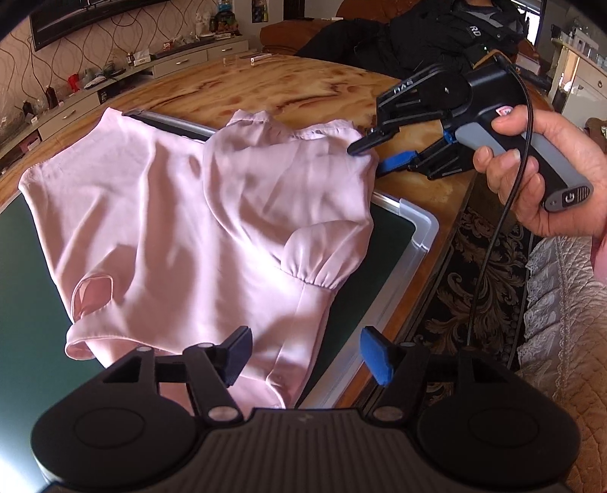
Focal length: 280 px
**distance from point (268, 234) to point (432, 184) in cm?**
~22.3cm

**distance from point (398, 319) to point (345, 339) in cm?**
~4.5cm

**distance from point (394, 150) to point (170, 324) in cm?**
~34.5cm

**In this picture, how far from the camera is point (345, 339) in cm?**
~18.2cm

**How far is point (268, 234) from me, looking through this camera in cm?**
~20.6cm

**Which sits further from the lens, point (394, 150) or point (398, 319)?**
point (394, 150)

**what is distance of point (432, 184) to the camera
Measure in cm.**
~31.3cm

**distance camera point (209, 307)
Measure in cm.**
~17.3cm

